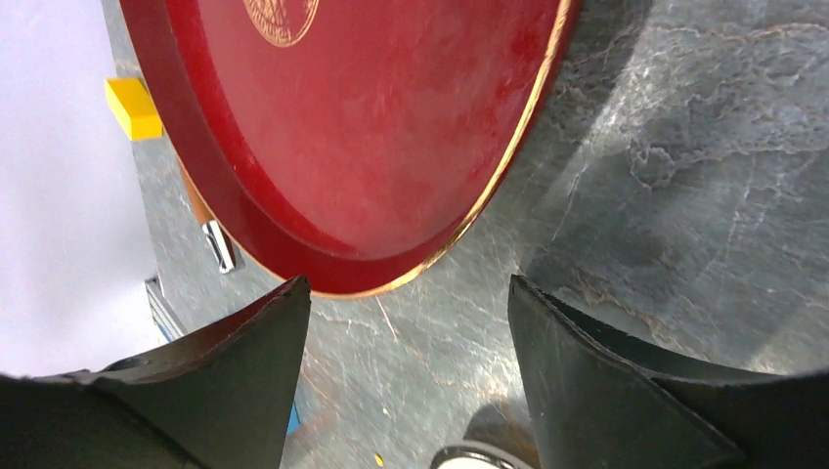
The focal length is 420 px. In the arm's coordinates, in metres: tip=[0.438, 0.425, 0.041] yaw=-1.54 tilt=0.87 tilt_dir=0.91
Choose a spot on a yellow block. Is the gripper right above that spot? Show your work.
Yellow block: pixel (130, 105)
Where the gripper would land: (459, 258)
Offset right in the picture ≈ -0.339 m
Offset up in the picture ≈ 0.044 m
Picture right, in the arm's axes = (cos(yaw), sin(yaw)) = (cos(-1.54), sin(-1.54)) = (0.031, -1.000)
Picture up, in the arm's axes = (-sin(yaw), cos(yaw)) = (1.000, 0.031)
Move = offset right · picture right + offset up · picture up = -0.339 · (0.031, -1.000) + 0.044 · (1.000, 0.031) = (0.033, 0.340) m
Target = tip + move = (0.438, 0.425) + (0.033, 0.340) = (0.471, 0.765) m
Distance to move = √(0.033² + 0.340²) = 0.342 m
Lined up (within 0.02 m)? 0.342 ≥ 0.02, so no
